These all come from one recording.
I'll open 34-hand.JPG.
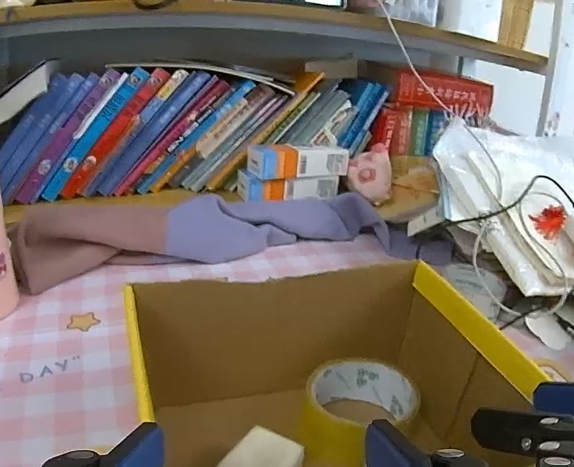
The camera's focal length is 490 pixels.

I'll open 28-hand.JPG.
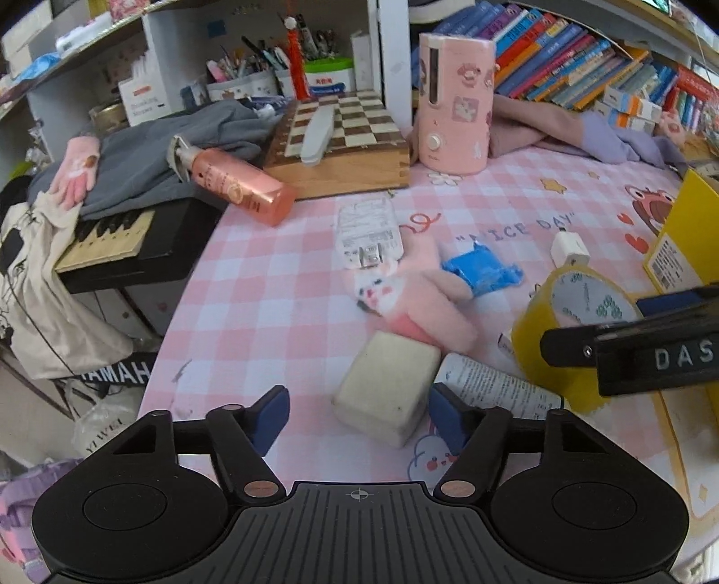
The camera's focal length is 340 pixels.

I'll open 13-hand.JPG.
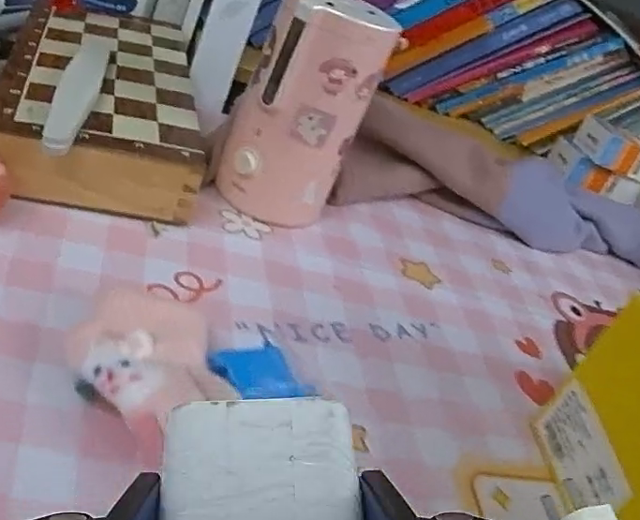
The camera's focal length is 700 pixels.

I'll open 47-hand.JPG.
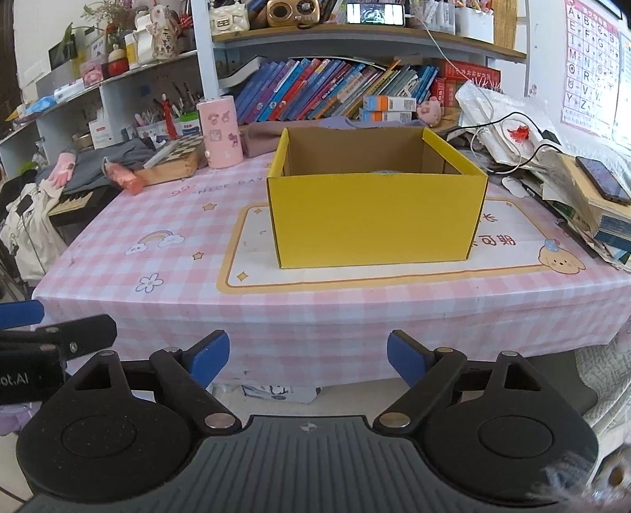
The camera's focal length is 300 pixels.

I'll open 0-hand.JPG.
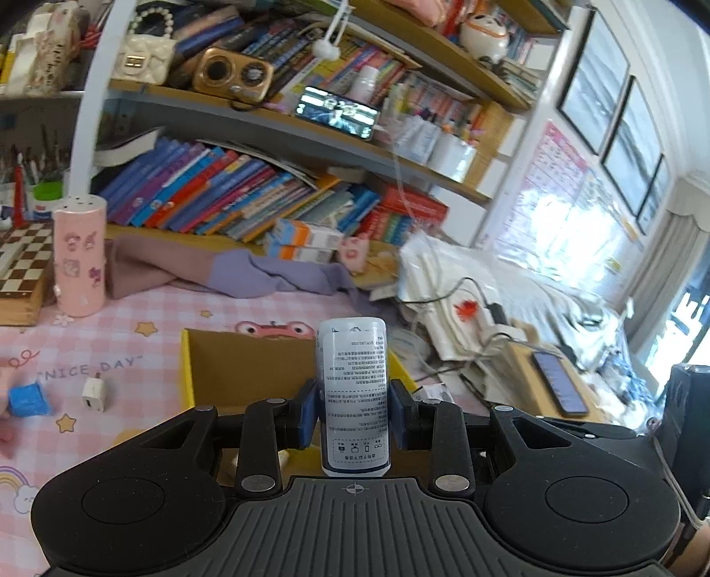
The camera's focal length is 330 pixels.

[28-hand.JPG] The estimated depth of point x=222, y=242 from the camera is 29 centimetres.
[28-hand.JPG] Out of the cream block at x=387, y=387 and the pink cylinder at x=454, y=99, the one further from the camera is the pink cylinder.
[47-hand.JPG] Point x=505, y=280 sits 31 centimetres from the camera.
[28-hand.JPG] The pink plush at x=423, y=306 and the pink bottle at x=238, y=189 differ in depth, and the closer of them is the pink plush.
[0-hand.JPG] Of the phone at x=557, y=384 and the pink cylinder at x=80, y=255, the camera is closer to the pink cylinder.
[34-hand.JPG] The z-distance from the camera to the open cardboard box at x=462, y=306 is 33 centimetres.
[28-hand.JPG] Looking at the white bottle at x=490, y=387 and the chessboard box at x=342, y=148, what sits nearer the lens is the white bottle.
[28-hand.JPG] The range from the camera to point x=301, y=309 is 23 centimetres.
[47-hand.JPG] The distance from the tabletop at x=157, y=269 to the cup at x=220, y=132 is 35 centimetres.
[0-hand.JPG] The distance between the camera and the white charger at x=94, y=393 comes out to 26 centimetres.
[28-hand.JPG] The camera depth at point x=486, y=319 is 21 centimetres.
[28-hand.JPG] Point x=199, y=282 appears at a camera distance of 26 centimetres.
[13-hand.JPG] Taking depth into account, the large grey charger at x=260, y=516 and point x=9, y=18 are 61 centimetres apart.
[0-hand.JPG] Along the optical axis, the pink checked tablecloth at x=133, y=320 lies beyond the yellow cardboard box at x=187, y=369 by 16 centimetres.
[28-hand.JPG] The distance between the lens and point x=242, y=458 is 7 centimetres.
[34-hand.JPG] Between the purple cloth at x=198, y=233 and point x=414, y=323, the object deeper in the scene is the purple cloth at x=198, y=233.
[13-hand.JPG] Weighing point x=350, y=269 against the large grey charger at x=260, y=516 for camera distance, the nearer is the large grey charger at x=260, y=516.
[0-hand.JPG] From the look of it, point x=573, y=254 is 166 centimetres from the camera.
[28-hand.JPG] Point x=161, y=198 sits 30 centimetres from the camera.
